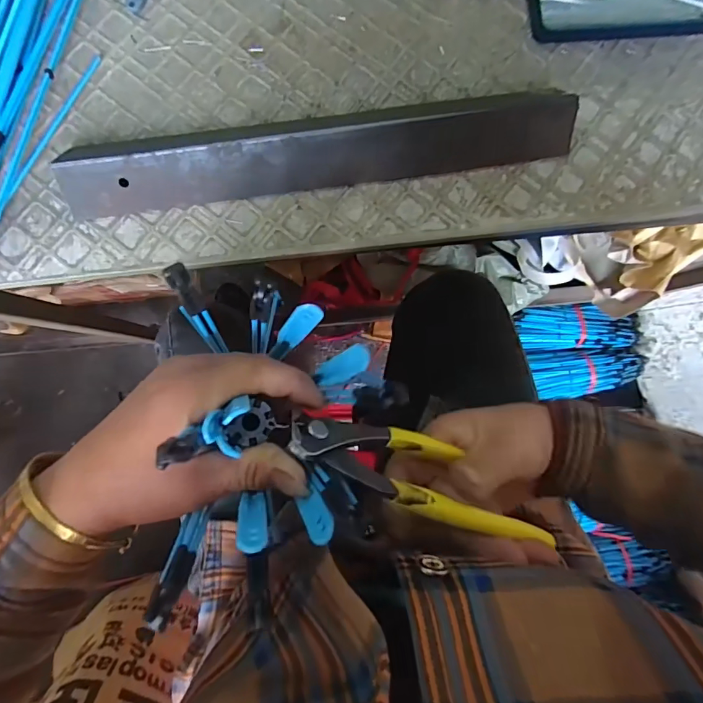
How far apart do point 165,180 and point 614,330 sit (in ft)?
3.28

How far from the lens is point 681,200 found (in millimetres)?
286

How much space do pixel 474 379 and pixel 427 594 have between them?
1.116ft

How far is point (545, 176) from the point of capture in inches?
11.11

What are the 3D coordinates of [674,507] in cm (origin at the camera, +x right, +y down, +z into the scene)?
(18.8, 8.9, 27.2)

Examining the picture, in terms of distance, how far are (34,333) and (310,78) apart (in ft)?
2.74

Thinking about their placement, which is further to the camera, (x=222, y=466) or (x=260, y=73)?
(x=260, y=73)

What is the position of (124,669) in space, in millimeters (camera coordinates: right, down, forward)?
(-305, 420, 599)

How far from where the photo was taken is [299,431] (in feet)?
0.68

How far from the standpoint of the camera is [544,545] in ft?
0.80

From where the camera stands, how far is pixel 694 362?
91.9 centimetres

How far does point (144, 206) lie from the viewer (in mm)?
261

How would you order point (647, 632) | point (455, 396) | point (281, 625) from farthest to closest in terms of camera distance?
point (455, 396), point (281, 625), point (647, 632)

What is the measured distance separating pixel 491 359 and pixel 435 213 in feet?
0.89

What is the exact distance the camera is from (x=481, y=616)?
0.19 metres

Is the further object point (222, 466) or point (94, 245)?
point (94, 245)

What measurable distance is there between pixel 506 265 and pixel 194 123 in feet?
2.40

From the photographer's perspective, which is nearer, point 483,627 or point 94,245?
point 483,627

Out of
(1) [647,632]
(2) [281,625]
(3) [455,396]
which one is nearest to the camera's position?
(1) [647,632]

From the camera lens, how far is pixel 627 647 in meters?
0.18

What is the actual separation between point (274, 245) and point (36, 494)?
0.18 meters

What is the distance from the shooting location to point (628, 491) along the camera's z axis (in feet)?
0.90

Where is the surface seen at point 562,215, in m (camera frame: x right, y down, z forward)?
(0.136, -0.090, 0.282)
